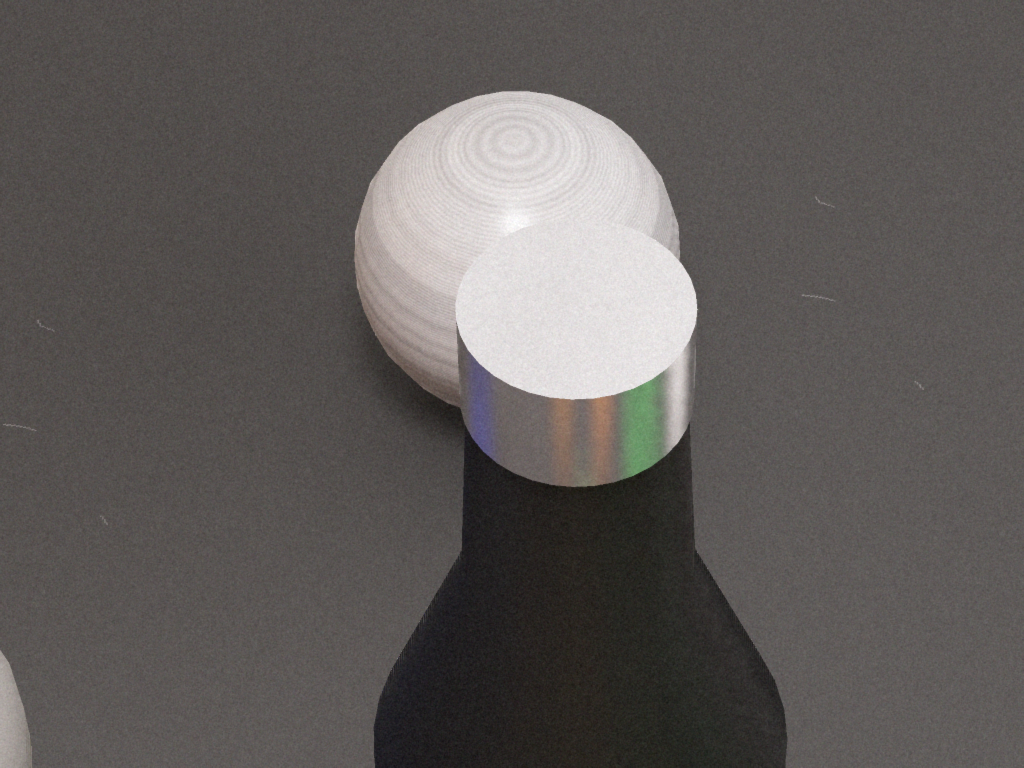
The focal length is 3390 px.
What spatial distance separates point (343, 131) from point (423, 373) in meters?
0.102

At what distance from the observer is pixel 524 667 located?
0.453 meters

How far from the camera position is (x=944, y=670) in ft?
2.181

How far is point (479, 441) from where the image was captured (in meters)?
0.427

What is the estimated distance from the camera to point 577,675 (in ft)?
1.481

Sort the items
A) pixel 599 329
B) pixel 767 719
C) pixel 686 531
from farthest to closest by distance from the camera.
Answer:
pixel 767 719, pixel 686 531, pixel 599 329

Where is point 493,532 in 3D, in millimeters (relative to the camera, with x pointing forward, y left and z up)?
(438, 2, -19)

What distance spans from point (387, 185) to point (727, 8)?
0.141m

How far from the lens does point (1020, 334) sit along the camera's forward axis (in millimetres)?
721

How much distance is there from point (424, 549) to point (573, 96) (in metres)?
0.133

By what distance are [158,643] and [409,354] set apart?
76 mm

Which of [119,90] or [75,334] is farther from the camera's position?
[119,90]

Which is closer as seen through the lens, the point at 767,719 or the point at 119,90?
the point at 767,719

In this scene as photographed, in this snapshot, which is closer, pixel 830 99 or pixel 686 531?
pixel 686 531

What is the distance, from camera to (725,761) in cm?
47.0

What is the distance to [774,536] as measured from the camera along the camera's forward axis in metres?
0.687

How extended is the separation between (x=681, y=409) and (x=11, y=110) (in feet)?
1.241

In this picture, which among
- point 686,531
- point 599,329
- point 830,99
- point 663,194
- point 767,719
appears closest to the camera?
point 599,329

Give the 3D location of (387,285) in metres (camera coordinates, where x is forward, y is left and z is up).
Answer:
(0.673, 0.025, 0.020)

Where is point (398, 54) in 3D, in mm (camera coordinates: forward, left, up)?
(780, 26, 76)

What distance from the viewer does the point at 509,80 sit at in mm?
774

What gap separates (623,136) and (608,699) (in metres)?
0.248

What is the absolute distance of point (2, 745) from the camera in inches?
17.09
